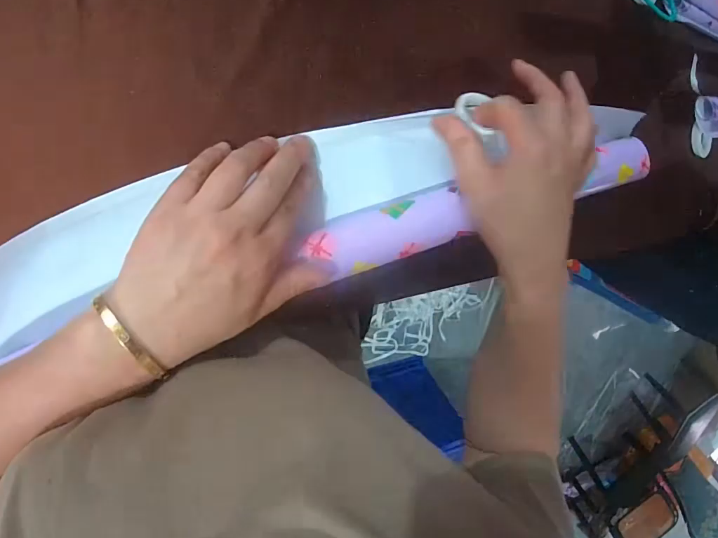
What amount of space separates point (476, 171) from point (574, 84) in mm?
110

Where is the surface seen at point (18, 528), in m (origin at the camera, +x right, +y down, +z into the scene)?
(-0.147, 0.113, 0.118)

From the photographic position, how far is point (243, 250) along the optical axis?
0.697ft

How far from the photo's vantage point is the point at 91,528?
0.130m

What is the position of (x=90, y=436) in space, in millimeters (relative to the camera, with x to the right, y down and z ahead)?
(-127, 79, 164)

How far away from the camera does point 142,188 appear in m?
0.238

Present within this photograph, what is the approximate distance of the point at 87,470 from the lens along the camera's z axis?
14.8 centimetres

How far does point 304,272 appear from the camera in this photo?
0.257 m

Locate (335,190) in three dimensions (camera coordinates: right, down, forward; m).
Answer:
(-0.015, -0.053, 0.285)

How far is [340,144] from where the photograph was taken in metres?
0.270

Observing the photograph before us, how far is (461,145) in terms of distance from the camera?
0.841 ft

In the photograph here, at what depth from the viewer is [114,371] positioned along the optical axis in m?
0.189

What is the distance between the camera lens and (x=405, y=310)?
1312 millimetres
